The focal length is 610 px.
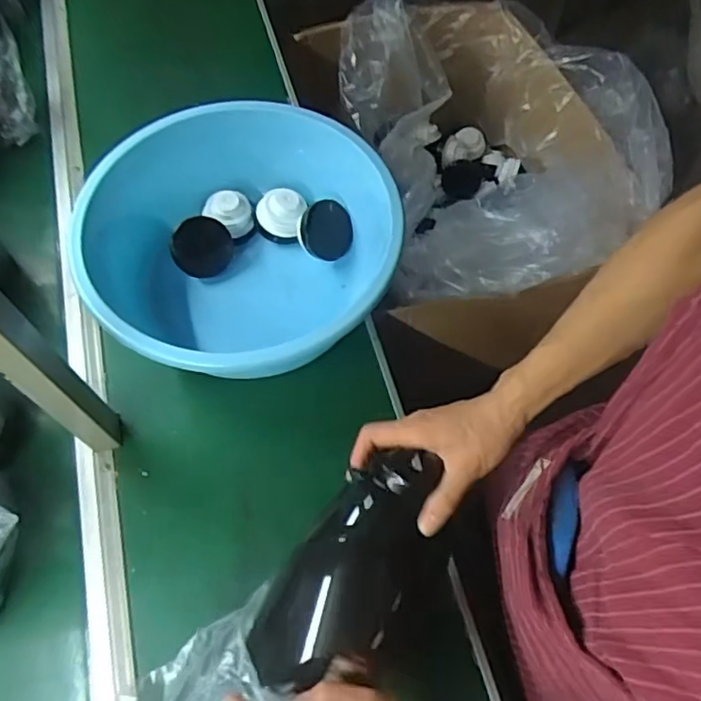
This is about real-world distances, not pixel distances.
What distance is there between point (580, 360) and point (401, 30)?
2.671 ft

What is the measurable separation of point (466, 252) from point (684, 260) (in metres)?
0.439

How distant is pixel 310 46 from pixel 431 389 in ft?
2.074

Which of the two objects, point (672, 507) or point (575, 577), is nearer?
point (672, 507)

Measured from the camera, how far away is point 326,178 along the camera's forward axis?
2.606 ft

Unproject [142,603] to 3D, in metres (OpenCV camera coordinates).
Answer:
(-0.210, 0.256, 0.619)

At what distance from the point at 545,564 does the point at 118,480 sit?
0.454 meters

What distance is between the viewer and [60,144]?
89.7 cm

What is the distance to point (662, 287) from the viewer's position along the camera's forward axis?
1.450ft

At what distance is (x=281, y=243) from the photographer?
2.666 feet

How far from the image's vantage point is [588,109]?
950mm

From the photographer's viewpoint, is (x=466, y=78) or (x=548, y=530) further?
(x=466, y=78)

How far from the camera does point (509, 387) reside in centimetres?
51.8

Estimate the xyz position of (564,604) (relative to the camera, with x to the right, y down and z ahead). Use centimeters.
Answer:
(16.4, 19.4, 46.7)

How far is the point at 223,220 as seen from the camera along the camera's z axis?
30.93 inches

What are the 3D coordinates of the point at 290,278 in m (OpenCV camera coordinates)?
(-0.079, -0.095, 0.804)

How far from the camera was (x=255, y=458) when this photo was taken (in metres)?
0.700

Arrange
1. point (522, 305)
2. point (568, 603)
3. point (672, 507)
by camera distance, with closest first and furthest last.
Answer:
point (672, 507) < point (568, 603) < point (522, 305)

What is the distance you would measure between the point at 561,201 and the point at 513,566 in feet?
1.497

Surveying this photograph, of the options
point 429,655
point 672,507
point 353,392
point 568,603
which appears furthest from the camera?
point 353,392

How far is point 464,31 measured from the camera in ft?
3.527

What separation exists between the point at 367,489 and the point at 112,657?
299mm
